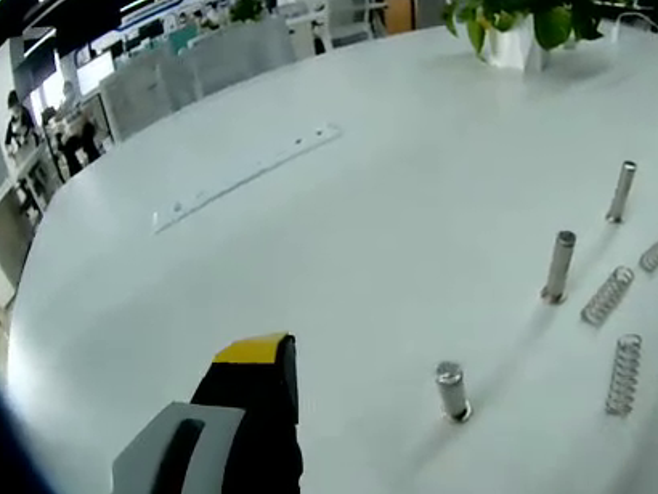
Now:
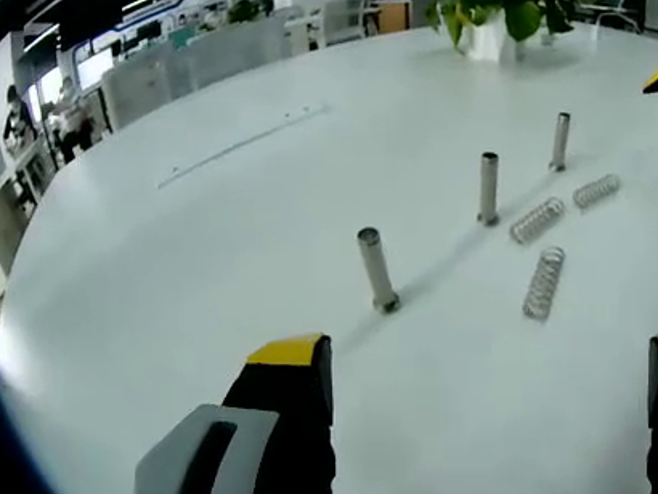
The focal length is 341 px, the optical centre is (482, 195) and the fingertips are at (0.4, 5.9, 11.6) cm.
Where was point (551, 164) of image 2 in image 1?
[608, 215]
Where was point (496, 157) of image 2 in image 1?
[572, 238]
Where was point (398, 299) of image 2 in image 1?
[469, 406]
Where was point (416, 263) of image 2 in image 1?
[480, 355]
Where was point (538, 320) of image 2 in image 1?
[619, 420]
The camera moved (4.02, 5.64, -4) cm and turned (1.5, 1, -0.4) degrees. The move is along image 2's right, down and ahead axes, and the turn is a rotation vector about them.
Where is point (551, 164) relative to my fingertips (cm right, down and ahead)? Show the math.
Match in image 1: (608, 215)
Lens distortion: small
Corrected for the turn = (608, 215) rotated by (-1.5, -1, 0.4) degrees = (601, 225)
Disparity in y = 225 - 164 = 61 px
Pixels from centre = 225 - 195 = 30 px
Depth = (focal length × move down - pixels from centre × move ahead) / disparity = (341 × 5.64 - 30 × (-4)) / 61 = (1923.24 - (-120)) / 61 = 2043.24 / 61 = 33.5 cm
Right of the camera = (x - centre x) × depth / focal length = (551 - 482) × 33.5 / 341 = 6.8 cm
Down from the camera = (y - centre y) × depth / focal length = (164 - 195) × 33.5 / 341 = -3.0 cm
Offset = (right, down, depth) - fingertips = (6.8, -3.0, 33.5) - (0.4, 5.9, 11.6) = (6.4, -8.9, 21.9) cm
Between the fingers? no
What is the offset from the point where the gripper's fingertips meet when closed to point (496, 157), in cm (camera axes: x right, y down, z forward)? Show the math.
Match in image 1: (572, 238)
Lens distortion: small
Corrected for the turn = (572, 238) rotated by (-1.5, -1, 0.4) degrees = (566, 247)
Disparity in y = 247 - 157 = 90 px
Pixels from centre = 247 - 195 = 52 px
Depth = (focal length × move down - pixels from centre × move ahead) / disparity = (341 × 5.64 - 52 × (-4)) / 90 = (1923.24 - (-208)) / 90 = 2131.24 / 90 = 23.7 cm
Right of the camera = (x - centre x) × depth / focal length = (496 - 482) × 23.7 / 341 = 1.0 cm
Down from the camera = (y - centre y) × depth / focal length = (157 - 195) × 23.7 / 341 = -2.6 cm
Offset = (right, down, depth) - fingertips = (1.0, -2.6, 23.7) - (0.4, 5.9, 11.6) = (0.6, -8.5, 12.1) cm
Between the fingers? no
